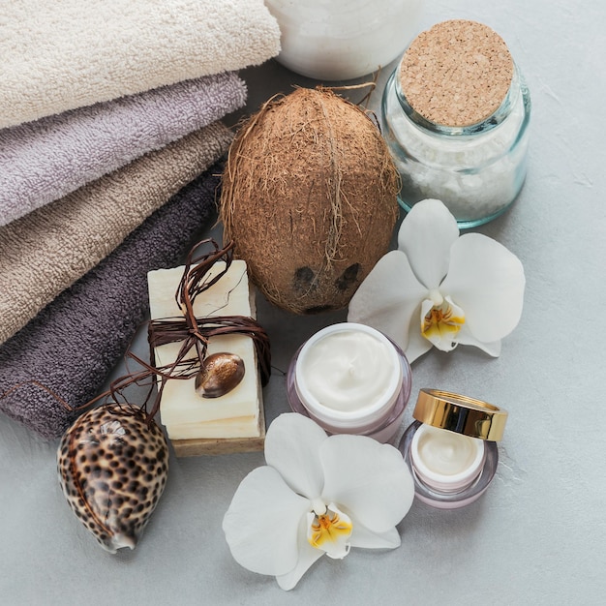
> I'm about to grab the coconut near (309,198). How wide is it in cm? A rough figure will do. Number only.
9
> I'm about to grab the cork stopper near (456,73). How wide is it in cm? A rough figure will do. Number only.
6
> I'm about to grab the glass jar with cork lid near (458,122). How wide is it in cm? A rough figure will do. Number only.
8
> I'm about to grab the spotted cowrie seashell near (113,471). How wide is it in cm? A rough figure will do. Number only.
6
